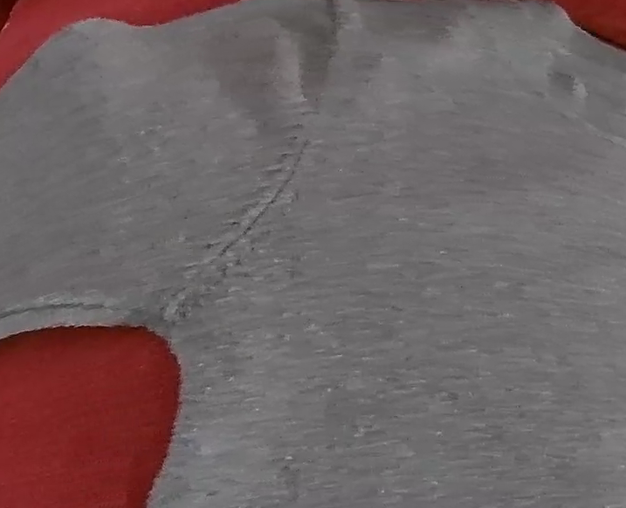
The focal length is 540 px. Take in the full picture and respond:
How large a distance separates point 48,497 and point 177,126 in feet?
0.448

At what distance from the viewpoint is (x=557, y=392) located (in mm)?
158

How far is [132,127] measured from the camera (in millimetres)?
191

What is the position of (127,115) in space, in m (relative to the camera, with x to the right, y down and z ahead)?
(-0.067, -0.055, 0.194)

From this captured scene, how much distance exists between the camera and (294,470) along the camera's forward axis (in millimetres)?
141

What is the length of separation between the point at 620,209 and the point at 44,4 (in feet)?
1.018

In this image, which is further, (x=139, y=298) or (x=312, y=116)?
(x=312, y=116)

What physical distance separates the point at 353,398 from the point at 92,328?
3.41 inches

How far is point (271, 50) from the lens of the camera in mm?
218

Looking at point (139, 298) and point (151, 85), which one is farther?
point (151, 85)

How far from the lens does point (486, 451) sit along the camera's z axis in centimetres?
14.8

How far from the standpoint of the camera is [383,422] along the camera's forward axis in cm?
14.9

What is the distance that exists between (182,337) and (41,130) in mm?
110

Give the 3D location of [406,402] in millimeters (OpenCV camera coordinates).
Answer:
(28, 42, 152)

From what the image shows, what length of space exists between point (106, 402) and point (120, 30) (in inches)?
6.31

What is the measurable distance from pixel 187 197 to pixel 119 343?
0.053m

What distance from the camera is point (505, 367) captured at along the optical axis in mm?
160

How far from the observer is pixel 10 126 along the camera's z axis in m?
0.198

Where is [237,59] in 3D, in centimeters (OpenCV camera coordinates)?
(-2.8, -8.1, 21.2)

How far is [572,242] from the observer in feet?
0.606

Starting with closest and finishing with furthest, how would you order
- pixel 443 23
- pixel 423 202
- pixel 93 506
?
1. pixel 93 506
2. pixel 423 202
3. pixel 443 23

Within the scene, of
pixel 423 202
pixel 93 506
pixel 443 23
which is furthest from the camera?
pixel 443 23

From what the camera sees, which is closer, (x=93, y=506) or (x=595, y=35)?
(x=93, y=506)
